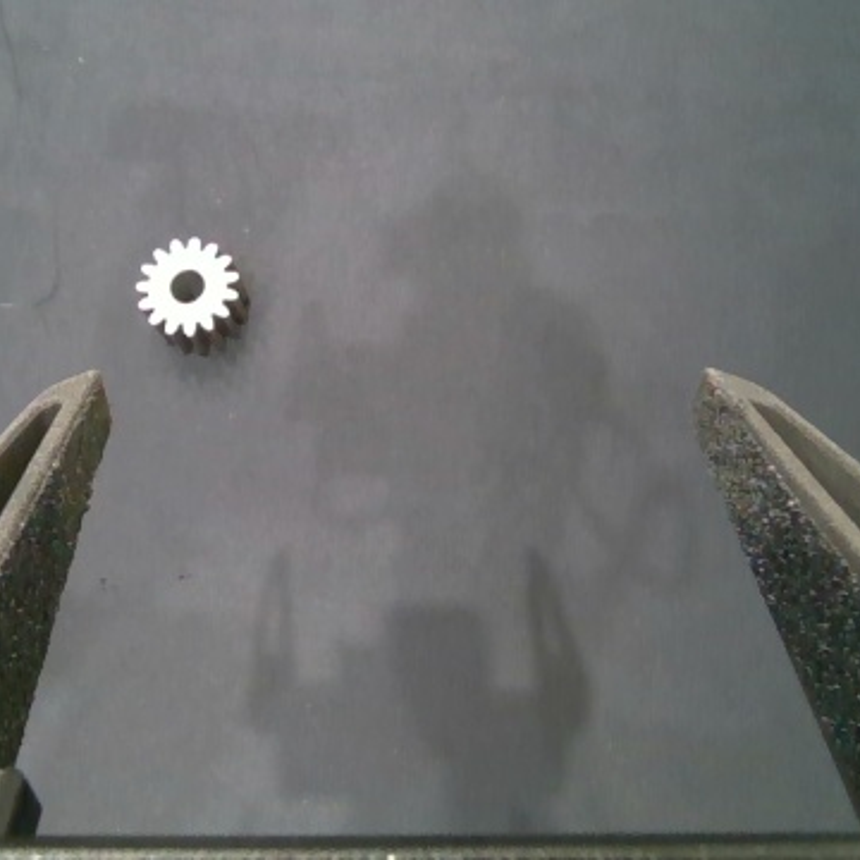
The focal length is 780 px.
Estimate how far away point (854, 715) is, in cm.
8.6
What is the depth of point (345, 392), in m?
0.33
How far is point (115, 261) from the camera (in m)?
0.35
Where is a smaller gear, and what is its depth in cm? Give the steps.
Location: (192, 302)
Opposite edges: (151, 321), (232, 270)
Size in pixels = sqrt((232 - 151)**2 + (321 - 270)**2) = 96 px
Physical size ~ 3.9 cm
Depth = focal length * physical size / size in pixels = 780 * 3.9 / 96 = 31.7 cm
